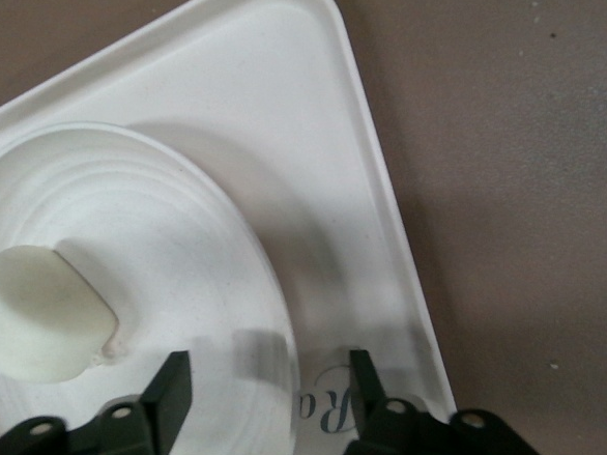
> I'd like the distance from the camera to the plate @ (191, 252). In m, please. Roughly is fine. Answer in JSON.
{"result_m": 0.17}
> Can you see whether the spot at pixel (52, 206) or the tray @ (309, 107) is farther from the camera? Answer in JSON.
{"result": "spot at pixel (52, 206)"}
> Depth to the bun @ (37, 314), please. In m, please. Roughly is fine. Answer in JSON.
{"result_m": 0.16}
